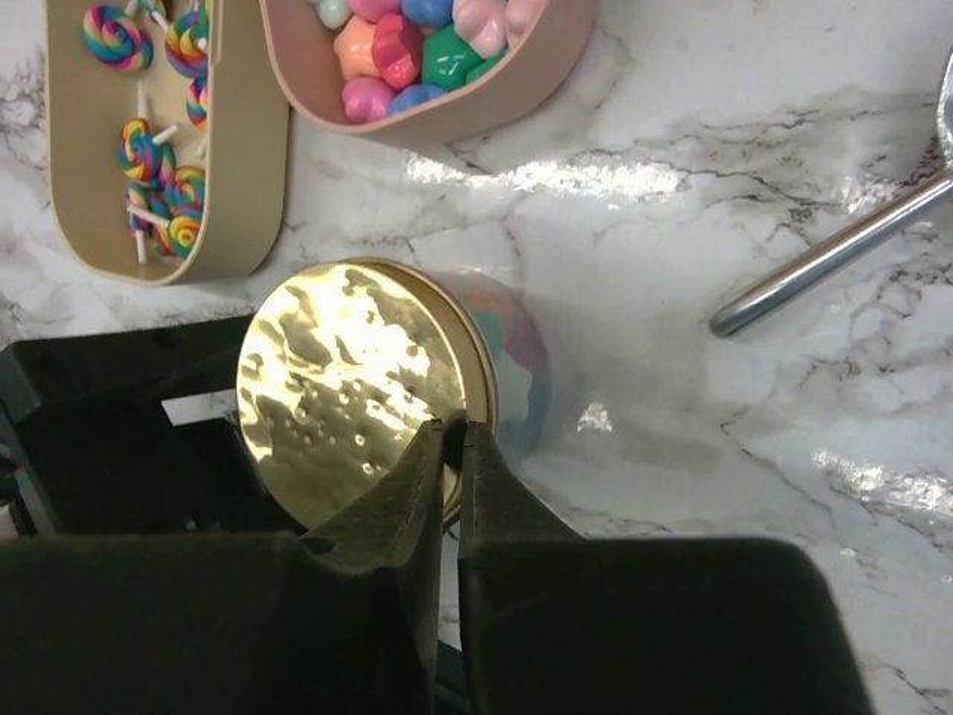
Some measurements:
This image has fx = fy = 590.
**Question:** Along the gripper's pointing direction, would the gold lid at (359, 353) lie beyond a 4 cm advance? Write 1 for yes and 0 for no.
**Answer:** 0

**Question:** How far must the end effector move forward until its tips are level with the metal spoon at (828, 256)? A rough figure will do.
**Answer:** 3 cm

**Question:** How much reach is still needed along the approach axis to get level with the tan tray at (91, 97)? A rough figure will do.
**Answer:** 17 cm

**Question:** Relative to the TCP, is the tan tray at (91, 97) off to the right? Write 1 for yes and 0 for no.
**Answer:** 0

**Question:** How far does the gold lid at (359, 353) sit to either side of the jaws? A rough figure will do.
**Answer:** Left 3 cm

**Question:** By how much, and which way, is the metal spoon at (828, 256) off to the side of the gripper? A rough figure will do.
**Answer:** Right 9 cm

